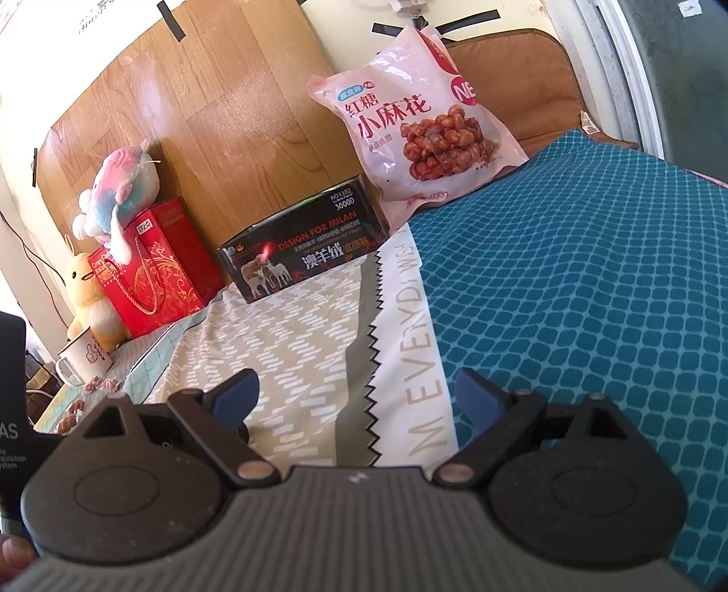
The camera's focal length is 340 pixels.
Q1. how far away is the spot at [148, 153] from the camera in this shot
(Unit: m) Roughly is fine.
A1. 0.52

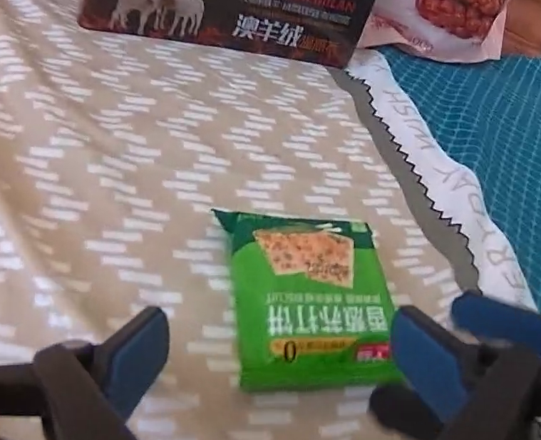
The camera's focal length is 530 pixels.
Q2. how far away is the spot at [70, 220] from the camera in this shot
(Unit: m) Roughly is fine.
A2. 0.20

